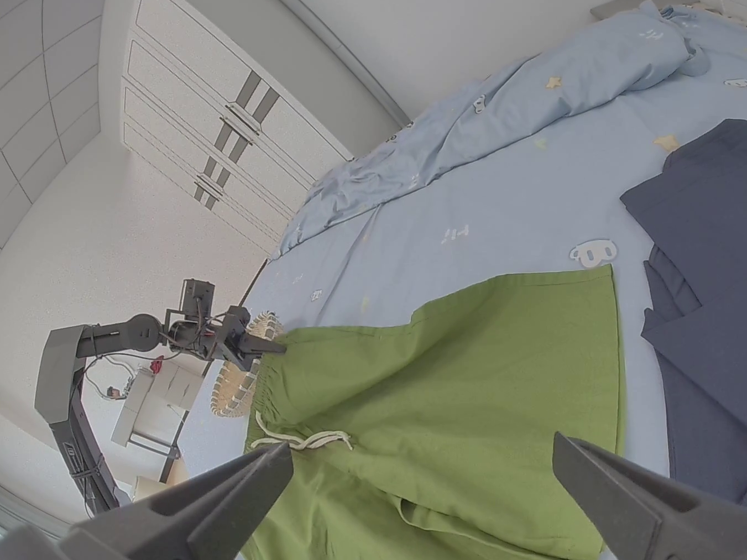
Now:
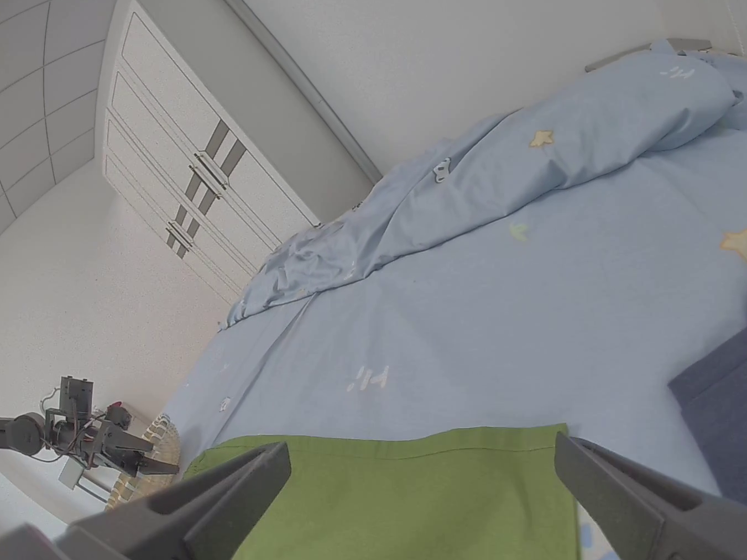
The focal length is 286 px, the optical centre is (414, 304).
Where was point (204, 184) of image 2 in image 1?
[235, 133]
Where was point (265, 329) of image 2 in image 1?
[335, 240]
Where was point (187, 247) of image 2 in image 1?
[217, 198]
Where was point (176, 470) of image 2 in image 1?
[283, 348]
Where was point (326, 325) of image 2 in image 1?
[404, 219]
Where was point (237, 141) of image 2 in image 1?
[270, 89]
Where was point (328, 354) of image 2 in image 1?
[414, 232]
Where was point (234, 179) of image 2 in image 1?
[267, 126]
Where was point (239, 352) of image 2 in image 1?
[311, 263]
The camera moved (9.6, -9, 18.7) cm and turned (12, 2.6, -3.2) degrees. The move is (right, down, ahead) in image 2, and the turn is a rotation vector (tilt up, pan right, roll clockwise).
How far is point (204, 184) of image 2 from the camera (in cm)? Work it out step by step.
Same point in image 1: (235, 133)
Lens distortion: too large to triangulate
Depth by eye ≈ 122.8 cm
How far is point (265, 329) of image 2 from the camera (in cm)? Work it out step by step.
Same point in image 1: (335, 240)
Lens distortion: too large to triangulate
Depth by eye ≈ 64.5 cm
